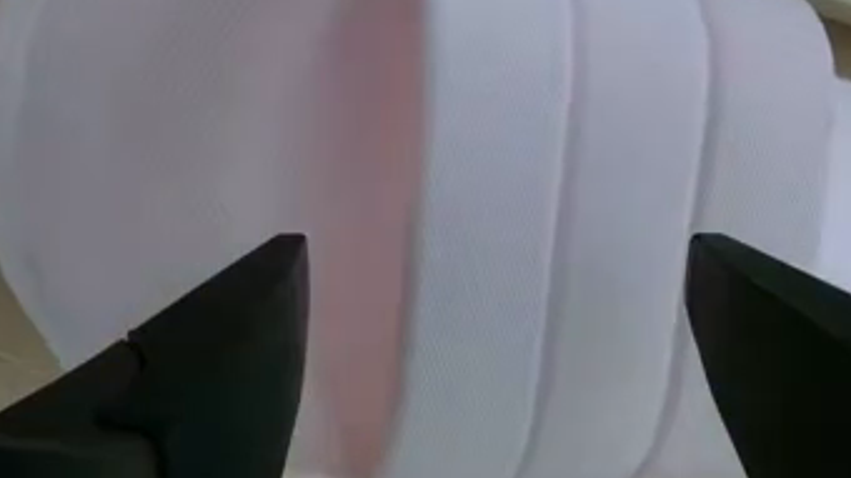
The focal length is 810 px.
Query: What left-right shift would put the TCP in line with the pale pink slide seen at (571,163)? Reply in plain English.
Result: To line the gripper up with the pale pink slide seen at (571,163), it needs to move 1.1 cm to the right.
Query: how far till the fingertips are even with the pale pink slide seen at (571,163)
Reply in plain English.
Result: The remaining forward travel before the fingers are even with the pale pink slide seen at (571,163) is 1.4 cm.
